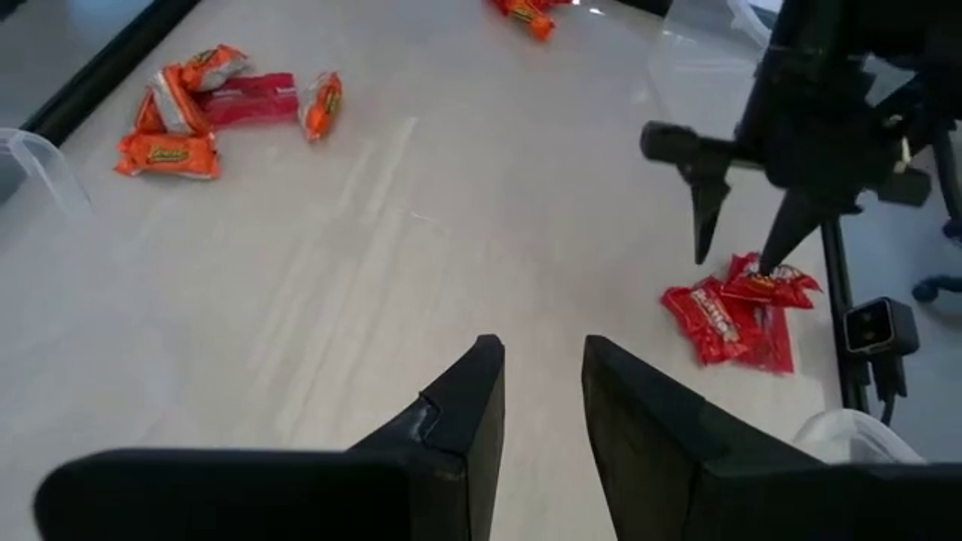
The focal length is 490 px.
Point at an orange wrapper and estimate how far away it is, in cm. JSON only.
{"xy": [218, 62], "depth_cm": 45.2}
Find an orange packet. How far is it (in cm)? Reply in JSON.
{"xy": [175, 155], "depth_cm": 40.5}
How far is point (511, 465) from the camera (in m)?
0.357
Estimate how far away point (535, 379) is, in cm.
39.1
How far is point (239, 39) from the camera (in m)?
0.501
